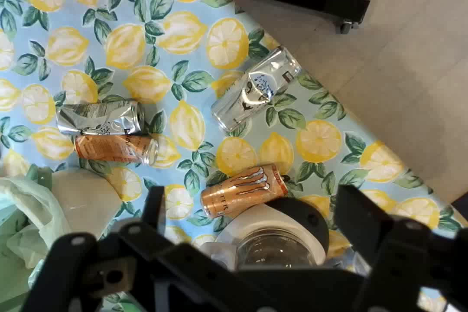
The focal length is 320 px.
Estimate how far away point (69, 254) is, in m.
0.10
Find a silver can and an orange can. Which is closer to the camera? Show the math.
Silver can: pixel (255, 88), depth ≈ 49.8 cm
Orange can: pixel (115, 148), depth ≈ 60.4 cm
Comparison: 49.8 < 60.4
Answer: silver can
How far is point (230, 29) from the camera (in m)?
0.53
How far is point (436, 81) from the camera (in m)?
1.17
